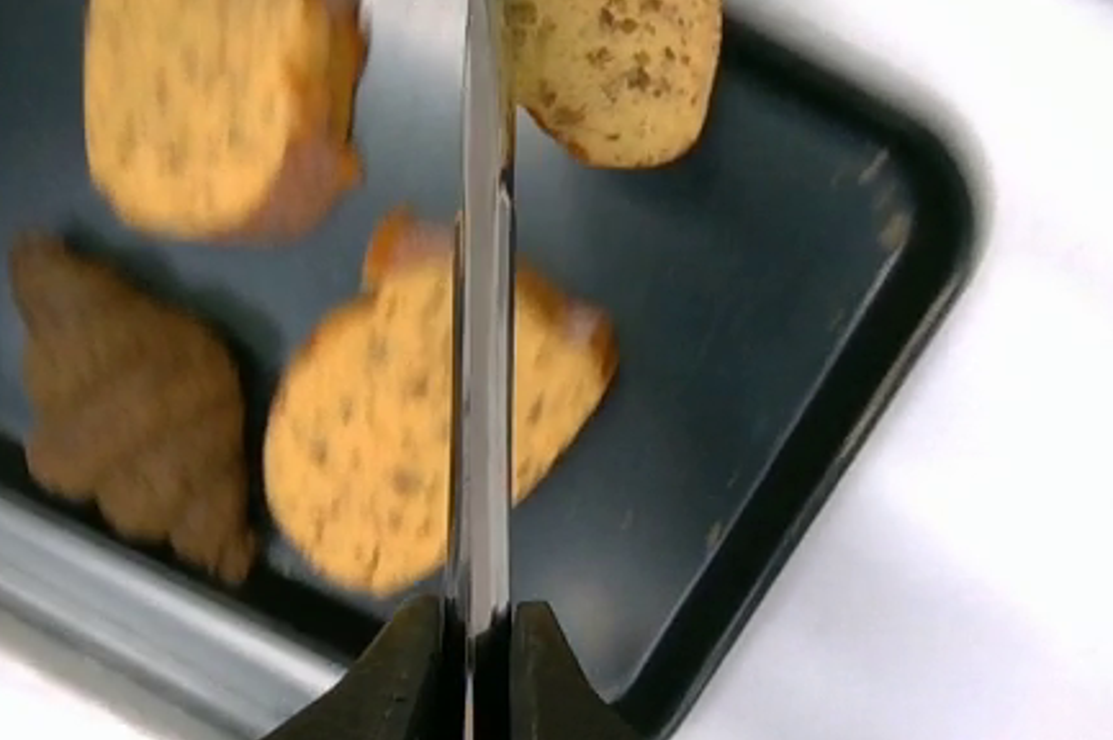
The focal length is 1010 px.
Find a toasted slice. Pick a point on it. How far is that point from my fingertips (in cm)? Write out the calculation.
Where the fingertips would meet: pixel (479, 621), depth ≈ 14.9 cm
Toasted slice: pixel (224, 42), depth ≈ 28.6 cm
Forward = object depth - fingertip depth = 28.6 - 14.9 = 13.7 cm
Right of the fingertips ≈ -7.8 cm
Down from the fingertips ≈ -14.7 cm
Straight-line distance = sqrt(forward^2 + right^2 + down^2) = sqrt(13.7^2 + (-7.8)^2 + (-14.7)^2) = 21.6 cm
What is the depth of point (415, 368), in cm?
31.0
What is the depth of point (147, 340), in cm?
30.1
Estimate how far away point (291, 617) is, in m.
0.350
